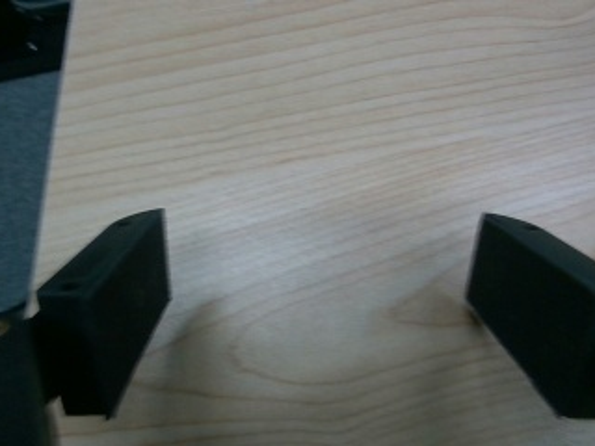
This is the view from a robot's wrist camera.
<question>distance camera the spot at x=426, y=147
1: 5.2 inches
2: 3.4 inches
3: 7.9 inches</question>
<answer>1: 5.2 inches</answer>
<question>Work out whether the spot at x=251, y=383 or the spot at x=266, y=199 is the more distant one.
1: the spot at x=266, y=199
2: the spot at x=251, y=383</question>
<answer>1: the spot at x=266, y=199</answer>
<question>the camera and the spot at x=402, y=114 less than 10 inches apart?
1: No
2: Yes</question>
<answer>2: Yes</answer>
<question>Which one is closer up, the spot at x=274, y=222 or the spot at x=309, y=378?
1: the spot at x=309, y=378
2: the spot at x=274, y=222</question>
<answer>1: the spot at x=309, y=378</answer>
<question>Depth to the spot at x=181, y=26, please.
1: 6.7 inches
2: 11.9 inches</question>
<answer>1: 6.7 inches</answer>
